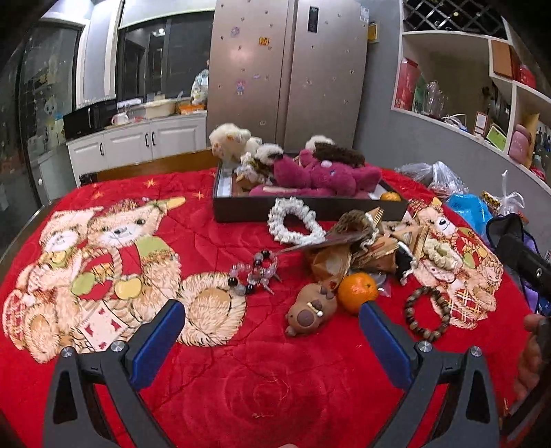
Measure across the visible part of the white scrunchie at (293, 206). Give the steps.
True size: about 6.3 cm
Edges: (267, 223), (315, 219)
Size in pixels = sqrt((315 - 267)^2 + (223 - 219)^2) = 48 px
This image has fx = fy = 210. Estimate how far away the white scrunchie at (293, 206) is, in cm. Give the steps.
Depth = focal length * true size / size in pixels = 210 * 6.3 / 48 = 27.6 cm
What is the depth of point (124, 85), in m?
1.249
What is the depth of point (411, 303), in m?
0.179
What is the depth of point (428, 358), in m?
0.054
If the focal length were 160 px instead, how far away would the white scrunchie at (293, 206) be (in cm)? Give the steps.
Depth = focal length * true size / size in pixels = 160 * 6.3 / 48 = 21.0 cm
